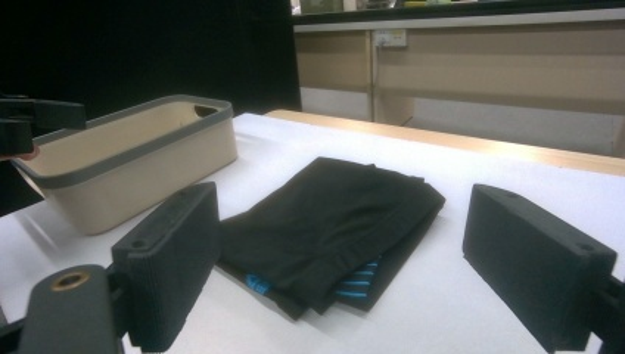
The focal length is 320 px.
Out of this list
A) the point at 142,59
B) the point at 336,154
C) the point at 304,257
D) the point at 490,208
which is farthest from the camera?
the point at 142,59

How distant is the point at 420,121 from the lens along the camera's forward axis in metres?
2.325

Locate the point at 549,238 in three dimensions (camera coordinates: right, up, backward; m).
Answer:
(0.051, -0.013, -0.069)

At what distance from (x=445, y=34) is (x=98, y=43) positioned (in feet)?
4.733

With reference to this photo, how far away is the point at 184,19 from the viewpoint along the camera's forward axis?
119.5cm

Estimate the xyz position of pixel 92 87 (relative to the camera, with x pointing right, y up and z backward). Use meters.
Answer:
(-0.760, 0.308, -1.100)

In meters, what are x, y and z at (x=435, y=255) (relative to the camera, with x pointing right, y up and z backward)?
(0.116, -0.074, -0.300)

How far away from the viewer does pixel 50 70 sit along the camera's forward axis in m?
1.017

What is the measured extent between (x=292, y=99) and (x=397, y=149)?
1.203m

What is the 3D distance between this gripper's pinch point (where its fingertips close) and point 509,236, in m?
0.053

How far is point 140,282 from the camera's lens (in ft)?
0.206

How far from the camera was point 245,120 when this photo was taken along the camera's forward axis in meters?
0.701

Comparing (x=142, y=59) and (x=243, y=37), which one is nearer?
(x=142, y=59)

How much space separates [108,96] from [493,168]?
4.061 feet

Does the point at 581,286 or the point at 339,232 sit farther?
the point at 339,232

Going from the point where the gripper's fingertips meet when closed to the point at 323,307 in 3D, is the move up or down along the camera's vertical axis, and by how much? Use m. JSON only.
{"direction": "down", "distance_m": 0.097}

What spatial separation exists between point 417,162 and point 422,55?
4.534ft

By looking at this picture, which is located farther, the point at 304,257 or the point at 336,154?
the point at 336,154

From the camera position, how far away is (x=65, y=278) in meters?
0.061

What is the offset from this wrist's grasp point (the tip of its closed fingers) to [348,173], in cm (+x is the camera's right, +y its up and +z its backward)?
(3.6, 1.1, -28.1)

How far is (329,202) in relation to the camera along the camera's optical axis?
358 millimetres

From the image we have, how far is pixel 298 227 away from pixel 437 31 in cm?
153.8

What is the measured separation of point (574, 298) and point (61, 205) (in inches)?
17.85

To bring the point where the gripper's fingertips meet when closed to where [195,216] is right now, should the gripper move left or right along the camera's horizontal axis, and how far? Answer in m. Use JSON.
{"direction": "left", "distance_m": 0.038}

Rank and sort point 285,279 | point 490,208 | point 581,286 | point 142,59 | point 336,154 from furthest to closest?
1. point 142,59
2. point 336,154
3. point 285,279
4. point 490,208
5. point 581,286

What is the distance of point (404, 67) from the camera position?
1715 mm

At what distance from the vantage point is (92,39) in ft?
3.448
